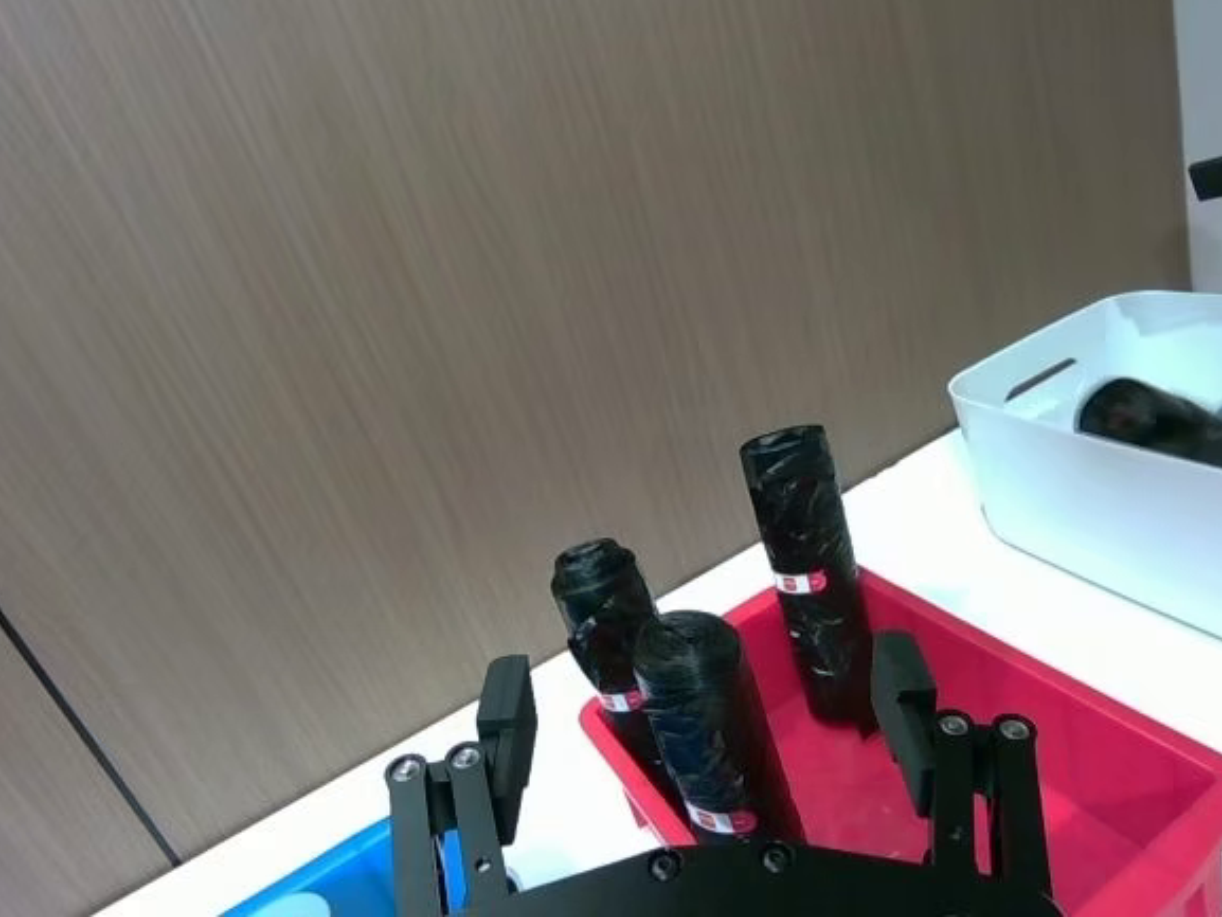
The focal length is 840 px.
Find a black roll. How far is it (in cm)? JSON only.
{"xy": [695, 678], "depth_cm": 28.7}
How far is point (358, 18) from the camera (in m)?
0.472
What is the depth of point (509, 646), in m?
0.589
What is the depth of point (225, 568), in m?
0.494
